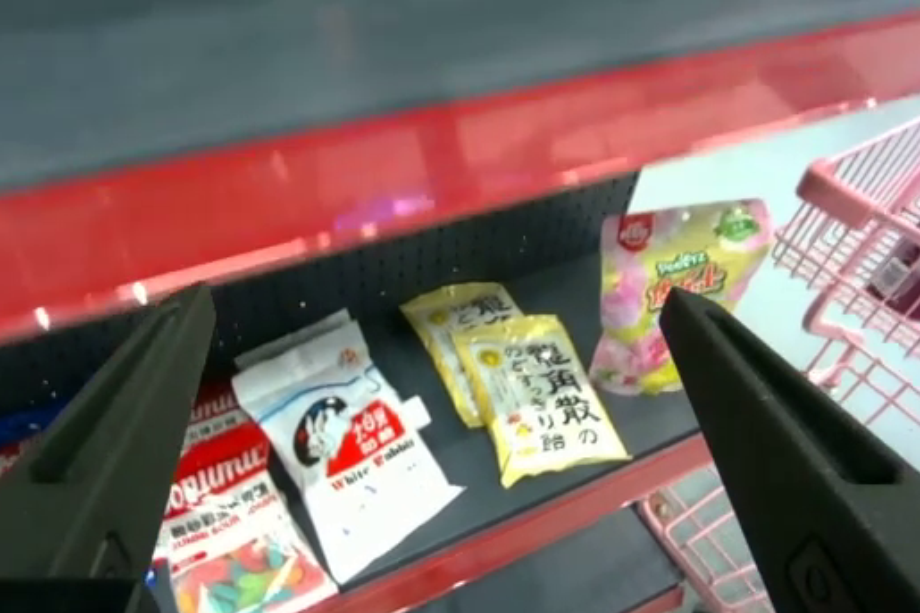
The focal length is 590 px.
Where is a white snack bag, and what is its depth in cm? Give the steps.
Pixel: (320, 401)
Opposite edges: (284, 354), (401, 540)
Span in pixels = √((401 − 284)² + (540 − 354)²) = 220 px
True span ≈ 21.2 cm
Depth = focal length × true span / span in pixels = 590 × 21.2 / 220 = 56.9 cm
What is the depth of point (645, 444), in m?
0.600
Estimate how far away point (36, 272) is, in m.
0.176
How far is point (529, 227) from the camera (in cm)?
72.7
